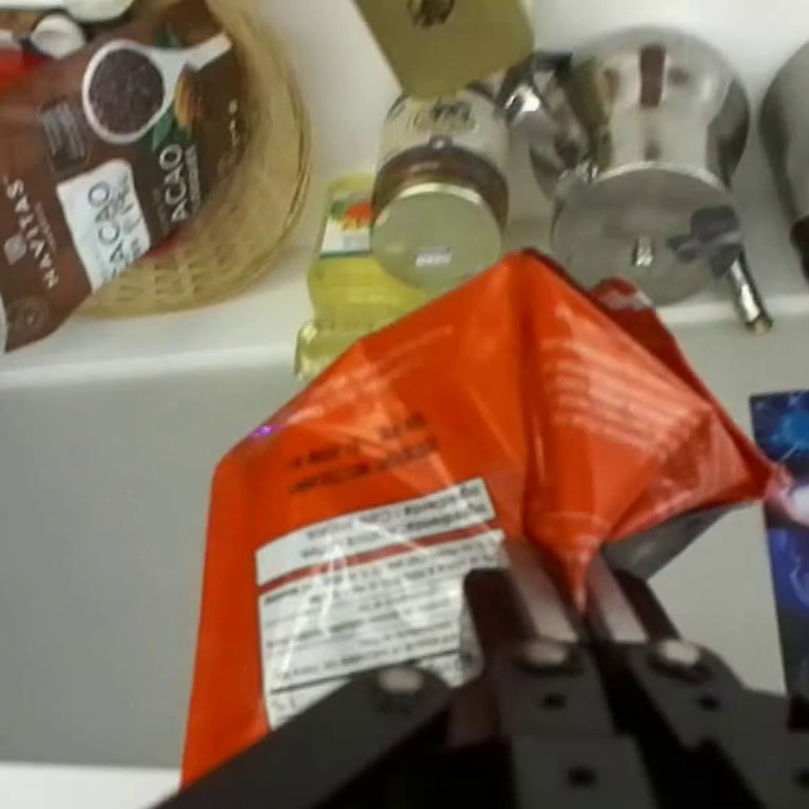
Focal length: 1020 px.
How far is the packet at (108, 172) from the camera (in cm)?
54.7
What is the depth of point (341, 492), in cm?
17.9
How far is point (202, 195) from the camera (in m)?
0.614
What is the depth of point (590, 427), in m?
0.166
